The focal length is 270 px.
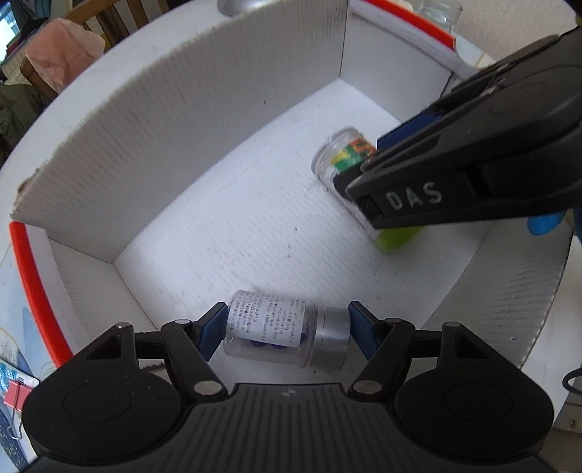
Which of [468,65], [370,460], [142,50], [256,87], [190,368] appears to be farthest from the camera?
[142,50]

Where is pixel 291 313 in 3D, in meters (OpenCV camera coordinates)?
(0.002, 0.038, 0.141)

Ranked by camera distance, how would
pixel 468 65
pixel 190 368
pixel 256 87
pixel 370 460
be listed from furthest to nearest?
pixel 256 87 > pixel 468 65 > pixel 190 368 > pixel 370 460

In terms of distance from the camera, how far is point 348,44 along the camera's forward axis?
18.7 centimetres

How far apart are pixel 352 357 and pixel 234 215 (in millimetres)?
130

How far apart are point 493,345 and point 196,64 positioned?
209 millimetres

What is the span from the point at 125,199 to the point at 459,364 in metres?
0.198

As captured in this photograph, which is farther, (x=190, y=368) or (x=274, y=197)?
(x=274, y=197)

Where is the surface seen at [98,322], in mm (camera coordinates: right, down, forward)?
(-100, 42, 114)

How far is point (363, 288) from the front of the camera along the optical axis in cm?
17.9

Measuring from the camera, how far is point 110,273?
0.173 metres

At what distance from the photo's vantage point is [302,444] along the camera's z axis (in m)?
0.042

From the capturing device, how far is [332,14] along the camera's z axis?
0.503 feet

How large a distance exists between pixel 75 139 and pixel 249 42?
0.118 metres

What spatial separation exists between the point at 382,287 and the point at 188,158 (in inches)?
6.48

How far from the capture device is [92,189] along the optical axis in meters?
0.131

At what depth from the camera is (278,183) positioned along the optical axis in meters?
0.203

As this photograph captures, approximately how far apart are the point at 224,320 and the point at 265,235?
7.5 centimetres

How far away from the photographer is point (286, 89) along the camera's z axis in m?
0.198

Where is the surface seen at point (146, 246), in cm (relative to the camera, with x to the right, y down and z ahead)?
(-11.1, 0.3, 19.3)

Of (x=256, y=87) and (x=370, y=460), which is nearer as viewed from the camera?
(x=370, y=460)

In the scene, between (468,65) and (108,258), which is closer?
(468,65)

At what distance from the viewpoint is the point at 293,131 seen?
8.47 inches
